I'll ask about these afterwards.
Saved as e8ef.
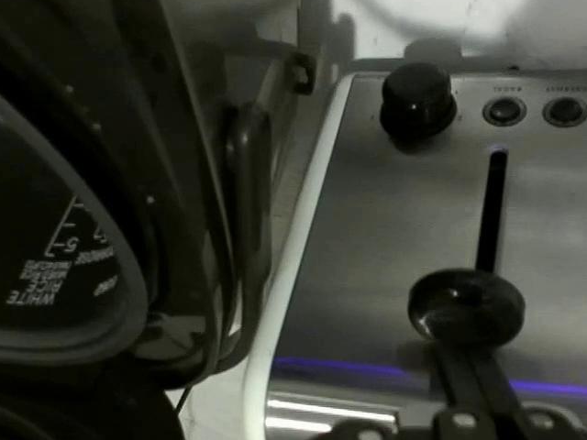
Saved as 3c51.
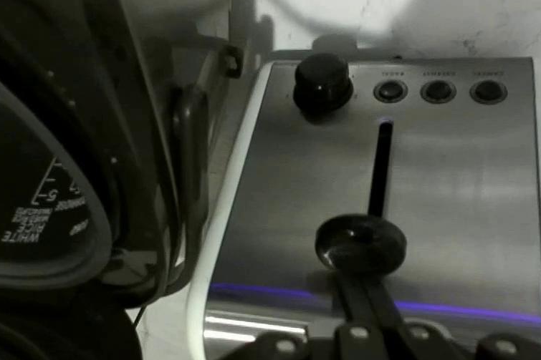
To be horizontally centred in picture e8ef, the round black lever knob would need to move left.
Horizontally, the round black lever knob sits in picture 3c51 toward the right.
